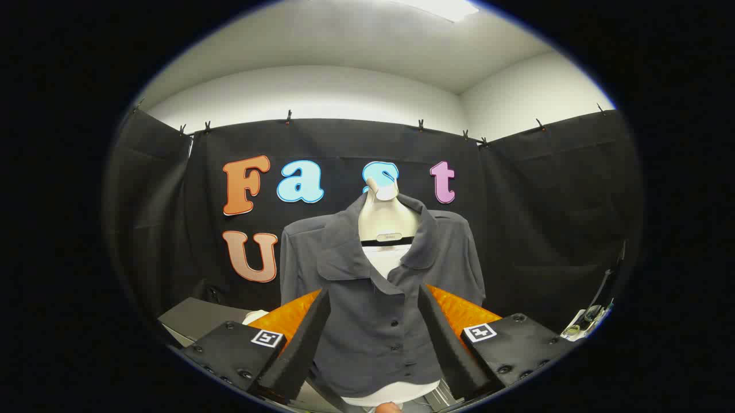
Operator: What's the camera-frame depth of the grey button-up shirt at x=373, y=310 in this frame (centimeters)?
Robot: Roughly 30.1 centimeters
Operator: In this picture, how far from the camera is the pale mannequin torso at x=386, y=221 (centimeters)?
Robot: Roughly 36.6 centimeters
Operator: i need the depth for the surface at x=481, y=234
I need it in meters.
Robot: Roughly 1.153 meters
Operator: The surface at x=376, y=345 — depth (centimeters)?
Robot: Roughly 28.5 centimeters
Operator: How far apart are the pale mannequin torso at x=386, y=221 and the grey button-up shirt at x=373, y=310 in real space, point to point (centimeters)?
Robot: Roughly 20.4 centimeters
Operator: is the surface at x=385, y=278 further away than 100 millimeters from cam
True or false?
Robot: True
